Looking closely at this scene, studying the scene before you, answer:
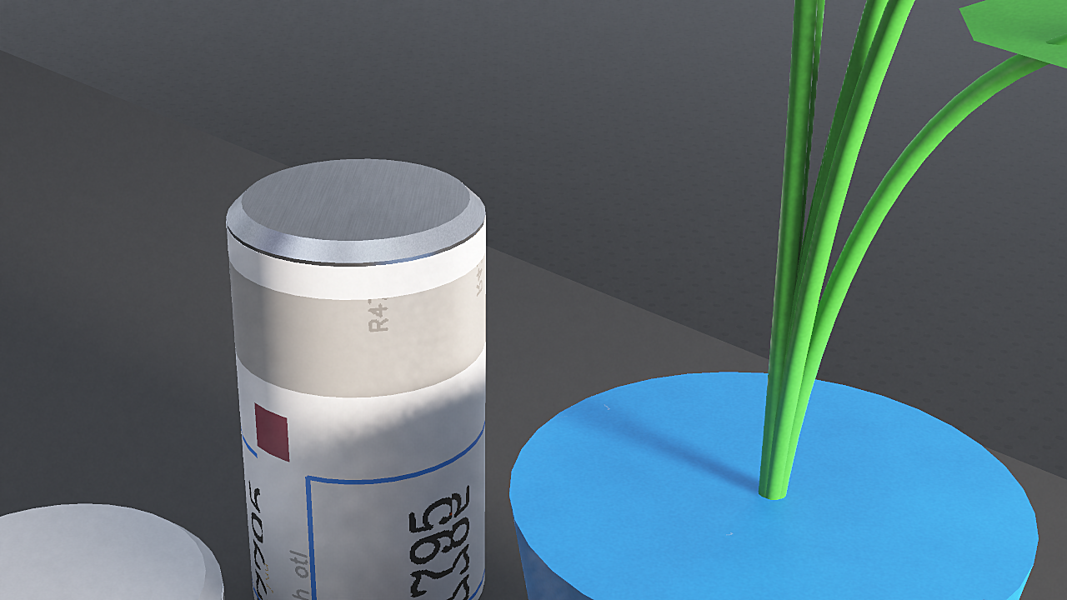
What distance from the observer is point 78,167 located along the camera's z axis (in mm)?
760

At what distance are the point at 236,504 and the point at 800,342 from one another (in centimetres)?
24.6

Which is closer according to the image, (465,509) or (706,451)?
(706,451)

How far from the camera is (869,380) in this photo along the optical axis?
94.84 inches

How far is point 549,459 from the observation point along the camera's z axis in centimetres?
32.6

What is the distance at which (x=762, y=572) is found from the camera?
29.0cm

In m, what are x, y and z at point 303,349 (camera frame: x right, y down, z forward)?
(-0.056, 0.012, 0.376)

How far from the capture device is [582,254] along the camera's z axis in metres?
2.845

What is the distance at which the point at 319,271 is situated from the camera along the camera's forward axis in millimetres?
366

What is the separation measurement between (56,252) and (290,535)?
1.014ft

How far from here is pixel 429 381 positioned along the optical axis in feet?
1.263

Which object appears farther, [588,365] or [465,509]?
[588,365]

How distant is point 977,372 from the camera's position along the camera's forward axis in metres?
2.441

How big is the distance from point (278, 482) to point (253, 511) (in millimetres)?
20

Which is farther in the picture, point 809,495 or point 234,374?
point 234,374

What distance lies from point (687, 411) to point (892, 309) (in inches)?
93.50

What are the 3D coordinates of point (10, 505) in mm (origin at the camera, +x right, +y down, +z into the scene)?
(-164, 64, 482)
